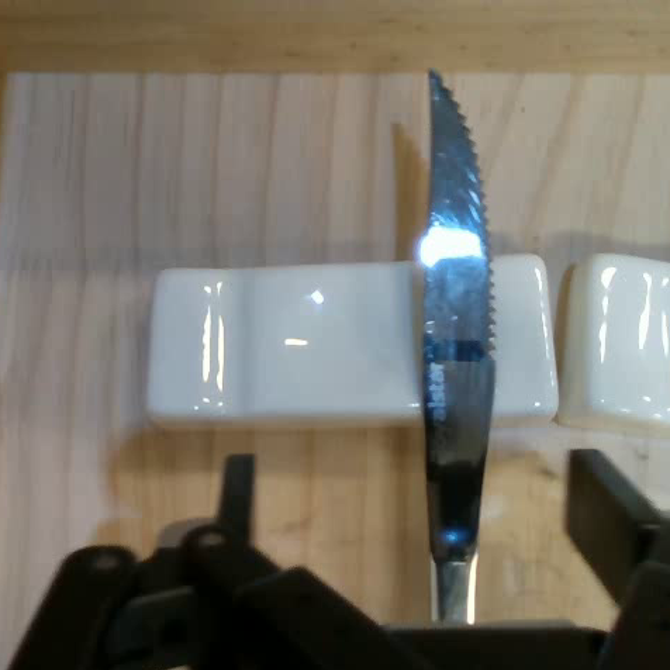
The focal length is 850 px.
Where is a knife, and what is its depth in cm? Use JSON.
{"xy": [453, 366], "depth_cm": 21.7}
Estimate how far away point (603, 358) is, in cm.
21.8
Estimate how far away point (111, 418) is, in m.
0.248
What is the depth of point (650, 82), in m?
0.241
